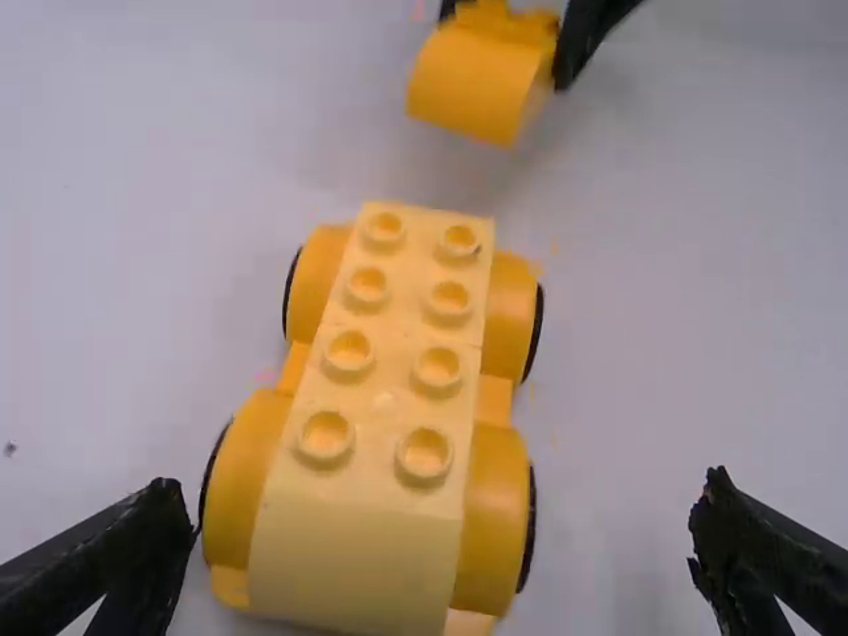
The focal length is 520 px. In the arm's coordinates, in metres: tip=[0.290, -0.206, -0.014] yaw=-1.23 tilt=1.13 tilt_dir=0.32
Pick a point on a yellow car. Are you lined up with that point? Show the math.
Yellow car: at (386, 399)
Going straight down, the gripper lands at: (438, 510)
Offset right in the picture ~ -0.009 m
Offset up in the picture ~ 0.016 m
Picture right, in the arm's axes = (cos(yaw), sin(yaw)) = (cos(-1.23), sin(-1.23)) = (0.334, -0.942)
Picture up, in the arm's axes = (-sin(yaw), cos(yaw)) = (0.942, 0.334)
Move = offset right * picture right + offset up * picture up = -0.009 * (0.334, -0.942) + 0.016 * (0.942, 0.334) = (0.012, 0.014) m
New position = tip + move = (0.290, -0.206) + (0.012, 0.014) = (0.302, -0.192) m
Length of the move = sqrt(0.012**2 + 0.014**2) = 0.018 m
Lined up (within 0.02 m)? 0.018 < 0.02, so yes
